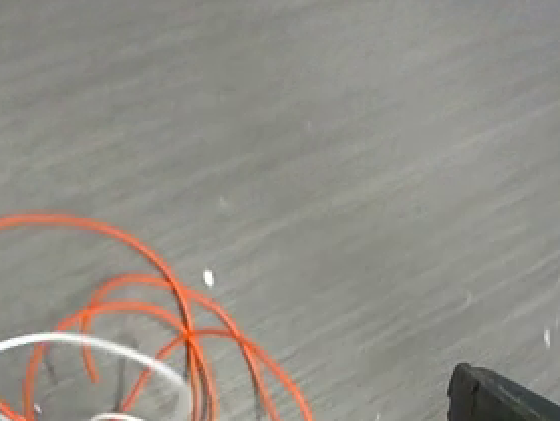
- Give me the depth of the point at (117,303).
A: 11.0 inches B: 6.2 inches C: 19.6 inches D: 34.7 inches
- A
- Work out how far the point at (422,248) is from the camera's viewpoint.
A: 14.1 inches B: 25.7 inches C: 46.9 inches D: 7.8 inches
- A
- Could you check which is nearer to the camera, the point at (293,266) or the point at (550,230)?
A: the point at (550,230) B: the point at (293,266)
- B
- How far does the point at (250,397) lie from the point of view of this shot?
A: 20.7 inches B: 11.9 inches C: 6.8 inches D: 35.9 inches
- B
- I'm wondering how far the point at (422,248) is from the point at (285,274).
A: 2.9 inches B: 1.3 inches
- A
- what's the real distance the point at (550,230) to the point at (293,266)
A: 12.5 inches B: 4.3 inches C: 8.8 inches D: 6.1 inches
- D
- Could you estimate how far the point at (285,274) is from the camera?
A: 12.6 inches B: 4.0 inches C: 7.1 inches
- A
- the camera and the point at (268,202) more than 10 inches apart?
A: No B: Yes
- B
